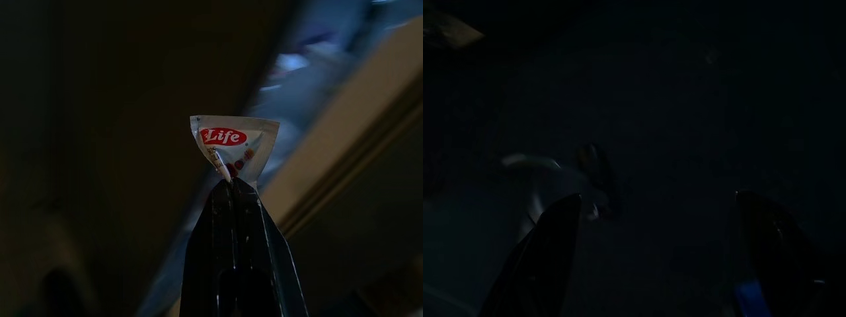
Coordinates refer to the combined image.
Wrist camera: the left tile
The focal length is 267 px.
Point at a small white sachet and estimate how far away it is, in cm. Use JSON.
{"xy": [232, 145], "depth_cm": 10.9}
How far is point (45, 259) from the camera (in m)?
0.900
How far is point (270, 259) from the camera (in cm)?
6.8
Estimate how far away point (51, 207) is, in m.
0.867
